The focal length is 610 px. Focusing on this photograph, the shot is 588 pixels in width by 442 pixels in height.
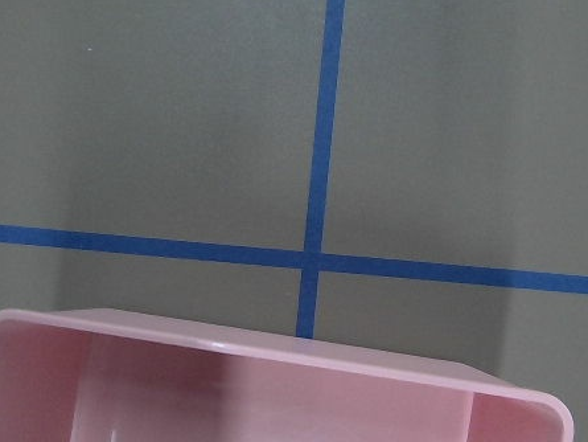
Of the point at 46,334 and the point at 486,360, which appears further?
the point at 486,360

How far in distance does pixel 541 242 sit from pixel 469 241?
0.040 meters

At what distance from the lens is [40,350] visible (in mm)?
297

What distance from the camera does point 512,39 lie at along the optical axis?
1.152ft

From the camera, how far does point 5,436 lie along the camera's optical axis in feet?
0.905

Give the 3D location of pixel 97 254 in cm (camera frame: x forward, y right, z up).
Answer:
(35.4, -11.4, -2.0)

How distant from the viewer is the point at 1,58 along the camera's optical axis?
0.359 m

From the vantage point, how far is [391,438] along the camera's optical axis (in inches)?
13.49

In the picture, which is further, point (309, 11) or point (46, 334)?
point (309, 11)

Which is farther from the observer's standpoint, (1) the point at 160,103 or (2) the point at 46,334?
(1) the point at 160,103

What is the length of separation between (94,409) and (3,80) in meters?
0.198

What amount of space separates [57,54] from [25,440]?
0.213 m

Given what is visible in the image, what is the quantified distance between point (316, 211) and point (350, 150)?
40 millimetres

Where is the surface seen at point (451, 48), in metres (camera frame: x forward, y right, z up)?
(0.352, 0.089, 0.098)

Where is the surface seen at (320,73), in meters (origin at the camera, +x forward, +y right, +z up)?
(0.354, 0.015, 0.084)

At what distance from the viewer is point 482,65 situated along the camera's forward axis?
13.82 inches

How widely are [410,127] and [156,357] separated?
0.644 ft

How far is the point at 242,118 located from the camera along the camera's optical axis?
1.162 ft

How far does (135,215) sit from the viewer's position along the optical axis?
354 millimetres

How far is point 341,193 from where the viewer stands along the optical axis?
351mm

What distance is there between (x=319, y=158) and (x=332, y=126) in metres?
0.020
